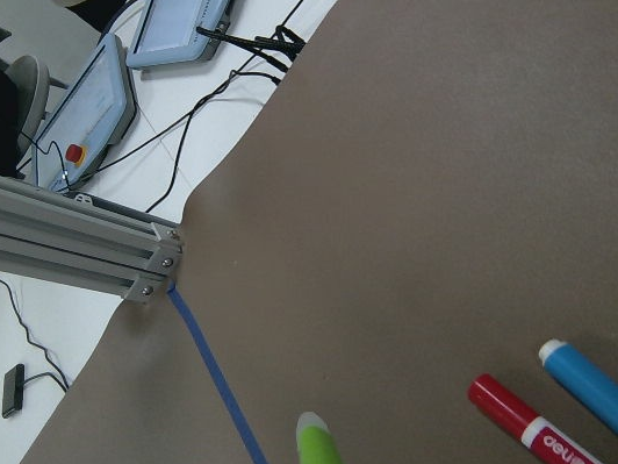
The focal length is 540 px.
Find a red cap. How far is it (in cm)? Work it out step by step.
Position in the image: (497, 402)
Opposite edges: (472, 382), (527, 426)
Span in pixels = sqrt((527 - 472)^2 + (426 - 382)^2) = 70 px
Actual span: about 2.9 cm
Depth = focal length * actual span / span in pixels = 540 * 2.9 / 70 = 22.4 cm
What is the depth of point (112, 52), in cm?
84.6
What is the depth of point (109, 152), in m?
0.826
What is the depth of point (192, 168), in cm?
65.1
